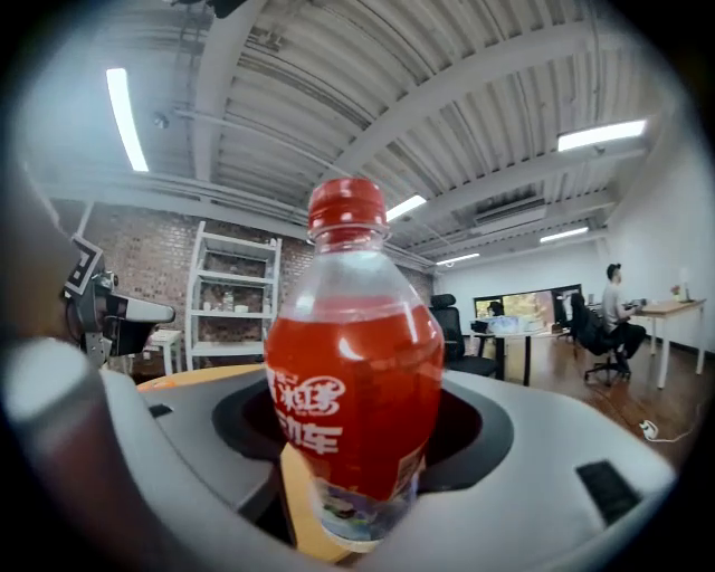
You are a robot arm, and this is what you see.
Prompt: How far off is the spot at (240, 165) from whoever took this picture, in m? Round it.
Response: approx. 1.65 metres

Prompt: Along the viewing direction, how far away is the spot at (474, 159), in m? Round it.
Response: approx. 1.60 metres

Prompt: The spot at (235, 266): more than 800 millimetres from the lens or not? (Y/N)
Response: Y

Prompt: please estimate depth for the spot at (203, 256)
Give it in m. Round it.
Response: approx. 1.69 metres

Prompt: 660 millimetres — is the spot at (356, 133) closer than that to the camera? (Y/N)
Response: N

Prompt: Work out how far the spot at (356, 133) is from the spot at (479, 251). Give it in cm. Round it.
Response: approx. 420 centimetres

